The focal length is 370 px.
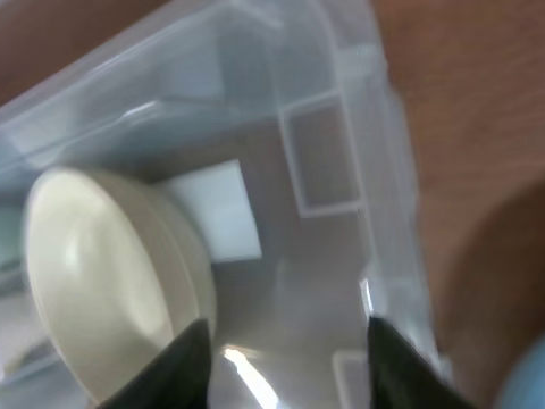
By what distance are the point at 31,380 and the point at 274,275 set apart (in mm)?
324

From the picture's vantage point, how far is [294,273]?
10.34 inches

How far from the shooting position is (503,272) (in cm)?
19.7

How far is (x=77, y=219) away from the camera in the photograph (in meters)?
0.31

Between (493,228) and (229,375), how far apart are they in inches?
9.37

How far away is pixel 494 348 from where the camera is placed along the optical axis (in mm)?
208

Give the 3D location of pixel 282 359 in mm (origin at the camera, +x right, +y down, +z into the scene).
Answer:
(8, 120, 285)

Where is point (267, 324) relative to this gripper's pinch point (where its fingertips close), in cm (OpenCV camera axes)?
(-0.6, 5.8, 18.9)

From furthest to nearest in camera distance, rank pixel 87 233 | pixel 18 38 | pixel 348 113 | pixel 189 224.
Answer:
pixel 18 38 > pixel 87 233 > pixel 189 224 > pixel 348 113

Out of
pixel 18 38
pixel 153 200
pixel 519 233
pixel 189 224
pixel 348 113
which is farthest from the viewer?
pixel 18 38

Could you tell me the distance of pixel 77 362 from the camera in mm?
314

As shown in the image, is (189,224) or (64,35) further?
(64,35)

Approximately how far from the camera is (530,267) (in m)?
0.19

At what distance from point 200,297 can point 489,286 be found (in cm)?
17.7

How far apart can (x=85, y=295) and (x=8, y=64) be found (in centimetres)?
26.0

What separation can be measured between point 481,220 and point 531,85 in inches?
2.81

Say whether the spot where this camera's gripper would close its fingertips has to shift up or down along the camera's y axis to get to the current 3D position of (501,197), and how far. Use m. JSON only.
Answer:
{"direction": "up", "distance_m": 0.038}

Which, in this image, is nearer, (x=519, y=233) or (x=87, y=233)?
(x=519, y=233)

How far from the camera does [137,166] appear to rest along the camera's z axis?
12.40 inches

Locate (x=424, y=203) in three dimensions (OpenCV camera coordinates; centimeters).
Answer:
(8.7, 0.0, 21.0)

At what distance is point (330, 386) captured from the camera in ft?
0.88

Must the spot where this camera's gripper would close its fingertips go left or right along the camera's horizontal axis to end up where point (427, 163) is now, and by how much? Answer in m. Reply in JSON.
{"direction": "right", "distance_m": 0.085}

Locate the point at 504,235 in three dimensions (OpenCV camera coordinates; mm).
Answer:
(124, 17, 193)

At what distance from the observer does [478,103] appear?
18.7cm

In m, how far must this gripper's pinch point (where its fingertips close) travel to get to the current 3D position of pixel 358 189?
0.15

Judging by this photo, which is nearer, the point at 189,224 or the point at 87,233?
the point at 189,224

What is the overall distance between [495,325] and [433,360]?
0.147 feet
